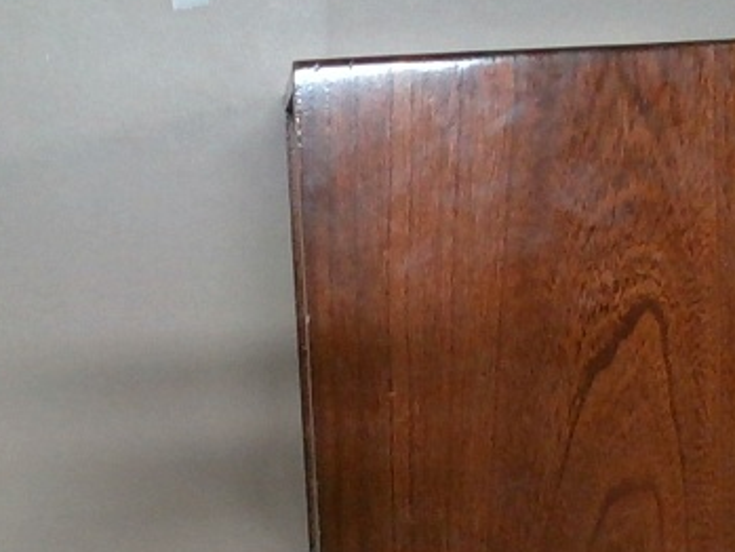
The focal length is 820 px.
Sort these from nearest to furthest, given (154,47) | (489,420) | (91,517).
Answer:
(489,420), (154,47), (91,517)

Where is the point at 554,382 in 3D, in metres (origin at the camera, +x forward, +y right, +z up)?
(0.388, 0.086, -0.050)

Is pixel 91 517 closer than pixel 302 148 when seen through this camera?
No

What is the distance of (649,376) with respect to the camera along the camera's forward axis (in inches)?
15.51

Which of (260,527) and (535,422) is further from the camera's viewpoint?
(260,527)

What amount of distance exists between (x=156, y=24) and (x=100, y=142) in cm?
8.7

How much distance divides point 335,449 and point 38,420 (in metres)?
0.290

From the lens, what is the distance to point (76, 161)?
54.4 centimetres

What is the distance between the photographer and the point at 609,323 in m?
0.387

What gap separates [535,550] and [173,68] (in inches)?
14.74

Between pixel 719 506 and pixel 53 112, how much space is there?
1.511ft

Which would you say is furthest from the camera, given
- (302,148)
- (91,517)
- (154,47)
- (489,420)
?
(91,517)

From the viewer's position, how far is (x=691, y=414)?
0.400 metres

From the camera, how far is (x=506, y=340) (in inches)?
15.04

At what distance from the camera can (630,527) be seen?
0.405 metres

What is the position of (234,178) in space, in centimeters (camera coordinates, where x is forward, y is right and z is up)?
(56.0, -9.2, 6.7)

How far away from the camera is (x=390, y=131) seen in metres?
0.361

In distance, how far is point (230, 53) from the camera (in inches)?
21.57

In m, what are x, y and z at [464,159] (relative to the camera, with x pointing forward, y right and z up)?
(0.367, 0.041, 0.051)

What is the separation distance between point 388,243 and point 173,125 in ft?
0.807

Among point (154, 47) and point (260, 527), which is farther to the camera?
point (260, 527)

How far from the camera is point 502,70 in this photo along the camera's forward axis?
0.363 meters

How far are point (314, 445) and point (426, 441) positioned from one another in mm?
52
